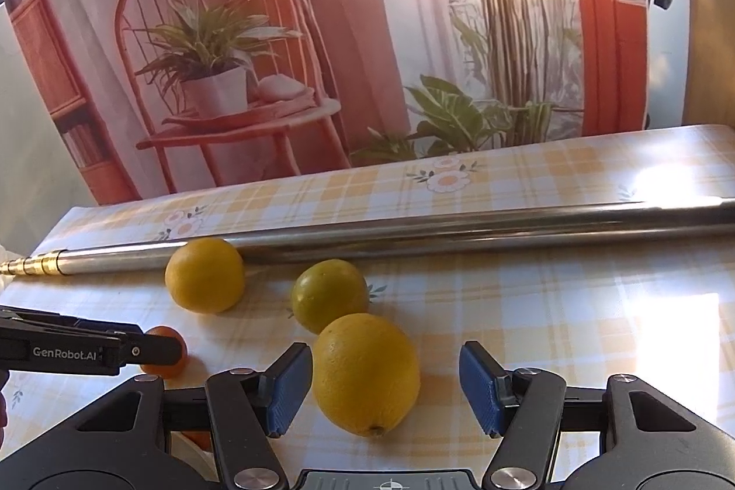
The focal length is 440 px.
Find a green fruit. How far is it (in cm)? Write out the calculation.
Pixel: (329, 295)
Endpoints: (292, 310), (363, 277)
Span in pixels = sqrt((363 - 292)^2 + (310 - 277)^2) = 78 px
Physical span ≈ 4.8 cm
Distance = focal length * physical span / span in pixels = 440 * 4.8 / 78 = 27.1 cm
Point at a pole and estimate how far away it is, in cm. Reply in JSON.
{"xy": [523, 228], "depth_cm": 28.0}
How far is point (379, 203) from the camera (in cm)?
37.7
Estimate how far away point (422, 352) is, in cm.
25.1
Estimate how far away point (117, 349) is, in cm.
19.9
